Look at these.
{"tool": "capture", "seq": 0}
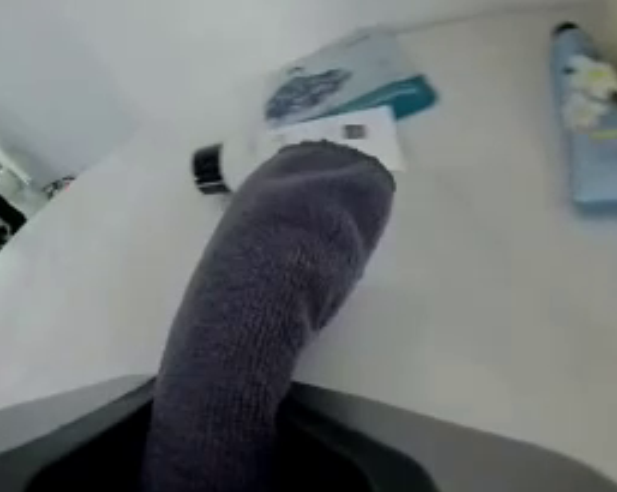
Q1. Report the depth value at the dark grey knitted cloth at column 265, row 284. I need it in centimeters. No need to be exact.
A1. From the viewpoint of this photo, the dark grey knitted cloth at column 265, row 284 is 9 cm away.

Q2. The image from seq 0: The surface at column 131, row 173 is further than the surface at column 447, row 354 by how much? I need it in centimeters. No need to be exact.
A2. Relative to the camera, the surface at column 131, row 173 is deeper than the surface at column 447, row 354 by 21 cm.

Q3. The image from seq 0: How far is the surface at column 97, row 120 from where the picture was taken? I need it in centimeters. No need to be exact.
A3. The surface at column 97, row 120 appears at a camera distance of 76 cm.

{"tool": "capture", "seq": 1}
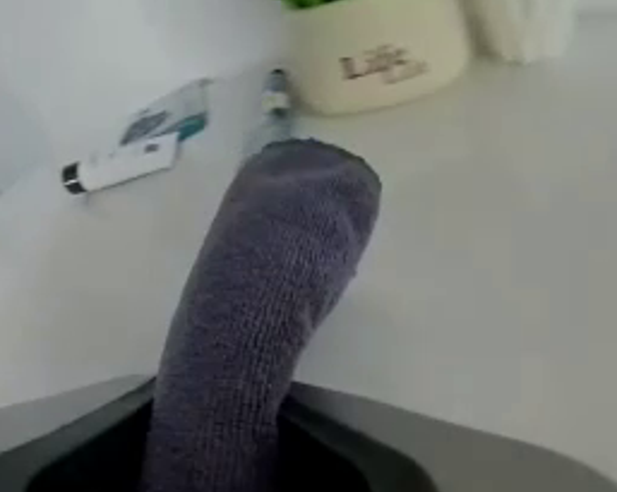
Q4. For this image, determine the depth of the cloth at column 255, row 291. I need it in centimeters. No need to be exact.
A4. The distance from the camera to the cloth at column 255, row 291 is 9 cm.

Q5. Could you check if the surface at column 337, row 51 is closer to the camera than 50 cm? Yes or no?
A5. yes

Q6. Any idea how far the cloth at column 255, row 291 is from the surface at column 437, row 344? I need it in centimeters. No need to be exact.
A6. The real-world distance between the cloth at column 255, row 291 and the surface at column 437, row 344 is approximately 8 cm.

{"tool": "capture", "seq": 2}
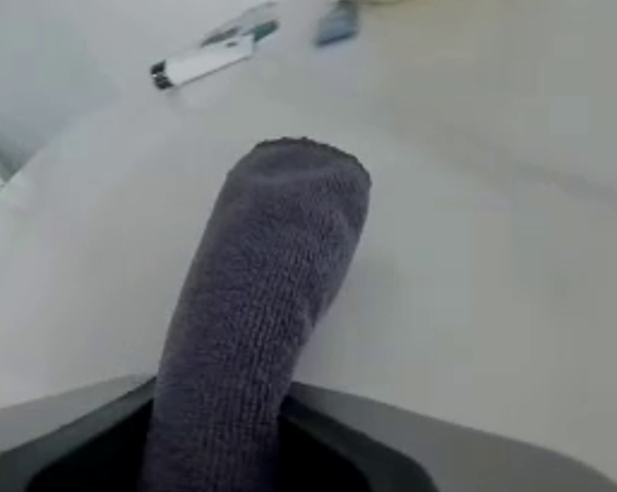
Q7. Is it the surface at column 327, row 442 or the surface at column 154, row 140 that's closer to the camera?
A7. The nearer to the camera, of the surface at column 327, row 442 and the surface at column 154, row 140, is the surface at column 327, row 442.

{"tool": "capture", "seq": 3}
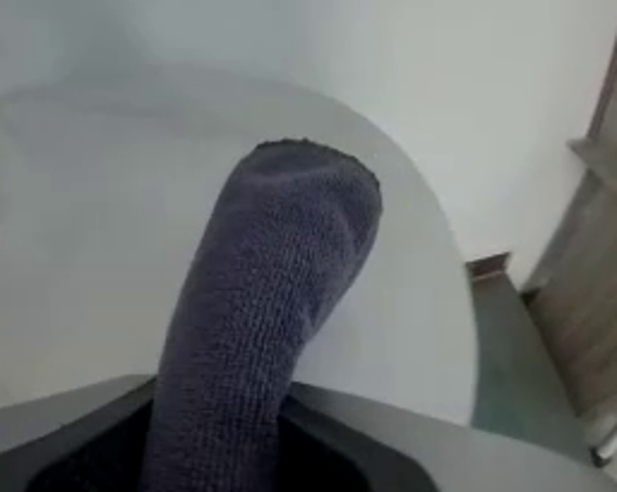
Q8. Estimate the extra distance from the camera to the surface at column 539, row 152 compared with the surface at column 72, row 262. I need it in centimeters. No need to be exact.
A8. Along the optical axis, the surface at column 539, row 152 lies beyond the surface at column 72, row 262 by 49 cm.

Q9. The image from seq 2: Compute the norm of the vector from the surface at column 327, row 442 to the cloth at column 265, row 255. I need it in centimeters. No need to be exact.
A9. The surface at column 327, row 442 and the cloth at column 265, row 255 sit about 5 cm from each other.

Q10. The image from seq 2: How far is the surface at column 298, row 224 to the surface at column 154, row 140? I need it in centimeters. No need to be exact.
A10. The actual distance between the surface at column 298, row 224 and the surface at column 154, row 140 is close to 27 cm.

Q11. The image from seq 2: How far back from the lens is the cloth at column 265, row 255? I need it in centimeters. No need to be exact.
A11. The cloth at column 265, row 255 lies at roughly 10 cm from the camera.

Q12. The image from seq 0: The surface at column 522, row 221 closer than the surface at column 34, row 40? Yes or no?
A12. yes

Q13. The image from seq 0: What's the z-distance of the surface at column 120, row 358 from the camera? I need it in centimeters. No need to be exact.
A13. The distance between the camera and the surface at column 120, row 358 comes out to 18 cm.

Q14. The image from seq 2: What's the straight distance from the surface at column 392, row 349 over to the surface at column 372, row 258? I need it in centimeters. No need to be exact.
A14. distance from the surface at column 392, row 349 to the surface at column 372, row 258 is roughly 4 cm

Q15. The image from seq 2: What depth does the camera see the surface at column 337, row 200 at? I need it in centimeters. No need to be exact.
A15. In camera coordinates, the surface at column 337, row 200 has a depth of 11 cm.

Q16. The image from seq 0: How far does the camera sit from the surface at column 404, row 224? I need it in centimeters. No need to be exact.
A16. The estimated depth of the surface at column 404, row 224 from the camera is 17 cm.

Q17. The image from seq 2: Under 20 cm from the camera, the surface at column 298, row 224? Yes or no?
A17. yes

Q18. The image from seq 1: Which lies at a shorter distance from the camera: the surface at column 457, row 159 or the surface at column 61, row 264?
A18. In the depth comparison of the surface at column 457, row 159 and the surface at column 61, row 264, the closer one is the surface at column 457, row 159.

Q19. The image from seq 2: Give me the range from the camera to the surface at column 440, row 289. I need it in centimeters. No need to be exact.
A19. Seen from the camera, the surface at column 440, row 289 lies at a depth of 13 cm.

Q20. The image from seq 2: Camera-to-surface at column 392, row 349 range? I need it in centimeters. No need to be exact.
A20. The surface at column 392, row 349 sits 13 cm from the camera.

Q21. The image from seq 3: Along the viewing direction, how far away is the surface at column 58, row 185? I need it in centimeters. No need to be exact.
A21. The distance from the camera to the surface at column 58, row 185 is 25 cm.

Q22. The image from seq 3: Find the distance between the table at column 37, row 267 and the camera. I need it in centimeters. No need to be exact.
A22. The table at column 37, row 267 is at a depth of 20 cm.

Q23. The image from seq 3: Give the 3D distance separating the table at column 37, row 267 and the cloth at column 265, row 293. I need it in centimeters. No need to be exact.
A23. Between the table at column 37, row 267 and the cloth at column 265, row 293, the distance is 20 cm.

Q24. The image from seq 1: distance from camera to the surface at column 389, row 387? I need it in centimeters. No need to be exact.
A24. In camera coordinates, the surface at column 389, row 387 has a depth of 14 cm.

